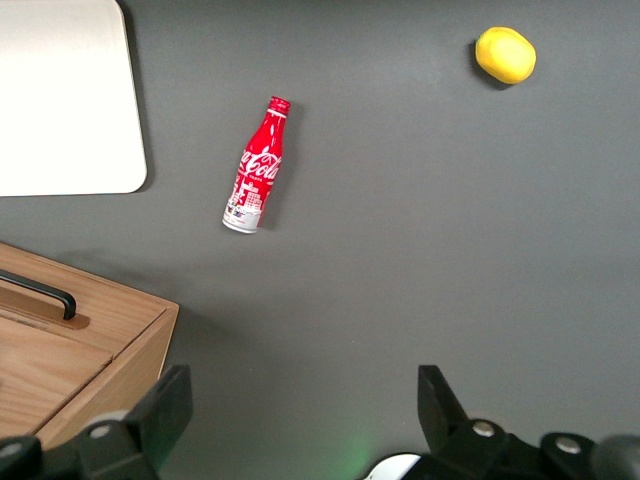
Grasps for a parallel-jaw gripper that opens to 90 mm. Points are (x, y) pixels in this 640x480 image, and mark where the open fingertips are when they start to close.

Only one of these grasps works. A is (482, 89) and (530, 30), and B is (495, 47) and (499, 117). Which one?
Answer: A

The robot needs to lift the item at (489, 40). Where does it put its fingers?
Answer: [[483, 80], [520, 32]]

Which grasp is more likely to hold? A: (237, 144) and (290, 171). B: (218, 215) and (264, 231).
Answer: A

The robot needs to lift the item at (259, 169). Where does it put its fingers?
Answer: [[237, 156], [285, 174]]

